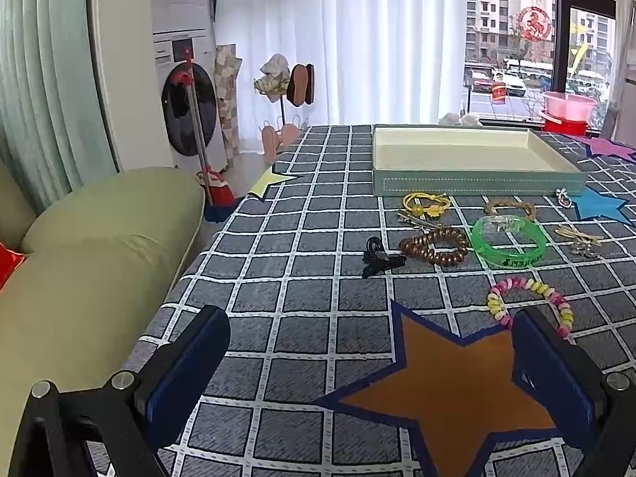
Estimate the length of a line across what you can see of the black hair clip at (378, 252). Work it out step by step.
Actual size ≈ 3.1 cm
Edges: (373, 236), (385, 271)
Apparent size = √((385 - 373)² + (271 - 236)²) = 37 px
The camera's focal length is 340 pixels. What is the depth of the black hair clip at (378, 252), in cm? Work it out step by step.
Depth = focal length · actual size / apparent size = 340 · 3.1 / 37 = 28.5 cm
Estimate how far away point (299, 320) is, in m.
0.236
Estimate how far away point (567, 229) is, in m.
0.329
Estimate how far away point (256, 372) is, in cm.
19.3
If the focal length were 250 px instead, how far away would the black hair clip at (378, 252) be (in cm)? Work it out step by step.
Depth = focal length · actual size / apparent size = 250 · 3.1 / 37 = 20.9 cm
